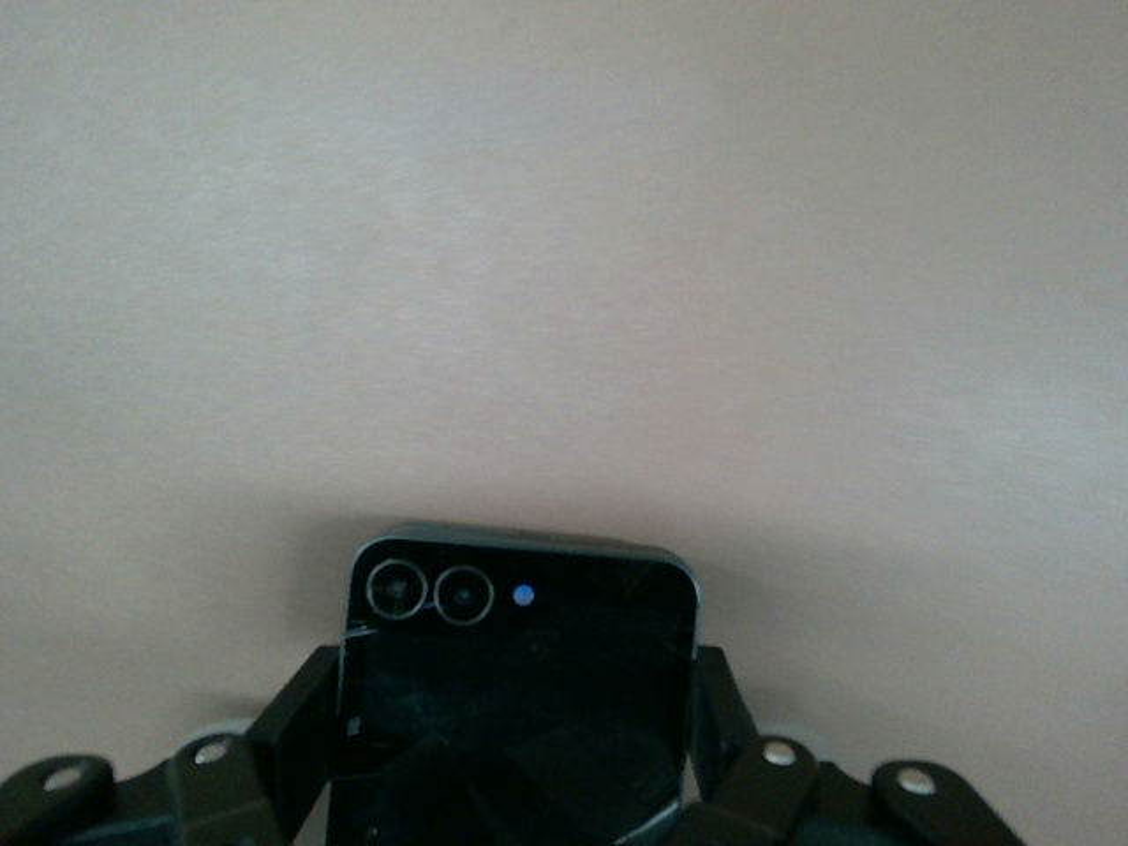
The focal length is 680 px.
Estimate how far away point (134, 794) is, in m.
0.107
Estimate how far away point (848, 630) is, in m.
0.172
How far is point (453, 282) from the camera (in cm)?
16.0
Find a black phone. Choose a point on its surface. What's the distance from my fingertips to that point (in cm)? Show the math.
Where the fingertips would meet: at (523, 674), depth ≈ 16.4 cm
Black phone: at (519, 661), depth ≈ 13.8 cm
Ahead = object depth − fingertip depth = 13.8 − 16.4 = -2.6 cm
Right of the fingertips ≈ 0.1 cm
Down from the fingertips ≈ -1.2 cm
Total distance = √(ahead² + right² + down²) = √((-2.6)² + 0.1² + (-1.2)²) = 2.9 cm
